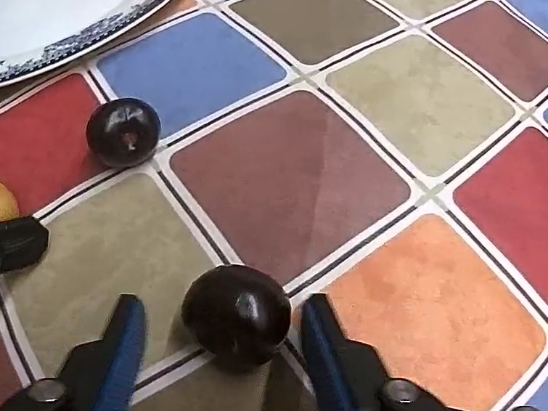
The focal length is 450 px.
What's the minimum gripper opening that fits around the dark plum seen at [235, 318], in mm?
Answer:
29
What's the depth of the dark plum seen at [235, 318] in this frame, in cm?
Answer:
11.3
